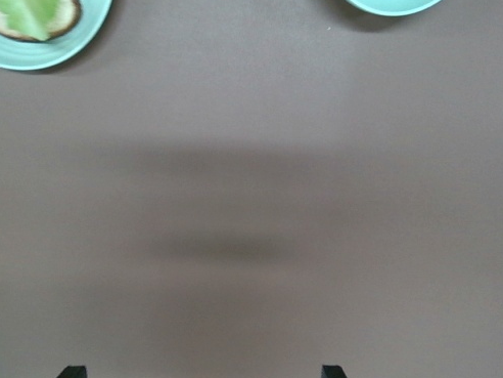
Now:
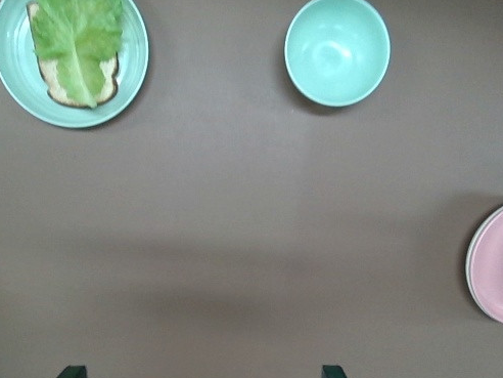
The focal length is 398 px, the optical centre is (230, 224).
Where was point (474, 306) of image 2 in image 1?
out of view
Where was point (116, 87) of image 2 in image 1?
[78, 7]
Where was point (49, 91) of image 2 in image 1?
out of view
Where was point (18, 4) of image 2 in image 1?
out of view
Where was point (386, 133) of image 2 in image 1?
[466, 52]
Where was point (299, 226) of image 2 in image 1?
[337, 188]
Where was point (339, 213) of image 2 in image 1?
[392, 169]
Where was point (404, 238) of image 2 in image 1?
[478, 198]
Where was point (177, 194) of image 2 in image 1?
[175, 152]
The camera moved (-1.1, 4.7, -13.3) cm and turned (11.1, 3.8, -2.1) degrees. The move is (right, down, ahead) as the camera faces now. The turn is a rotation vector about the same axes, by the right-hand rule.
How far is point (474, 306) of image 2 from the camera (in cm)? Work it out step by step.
Match in image 1: out of view, so can't triangulate
Depth ~ 61.0 cm
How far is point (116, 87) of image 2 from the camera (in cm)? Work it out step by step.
Match in image 1: (78, 7)
Lens distortion: small
Without the rotation = (78, 7) rotated by (-11.1, -3.8, 2.1) degrees = (67, 89)
Parallax in x = 67 - 116 = -49 px
Pixels from centre = 67 - 230 = -163 px
Depth = (focal length * move right - pixels from centre * move ahead) / parallax = (398 * (-1.1) - (-163) * (-13.3)) / (-49) = (-437.8 - 2167.9) / (-49) = -2605.7 / (-49) = 53.2 cm
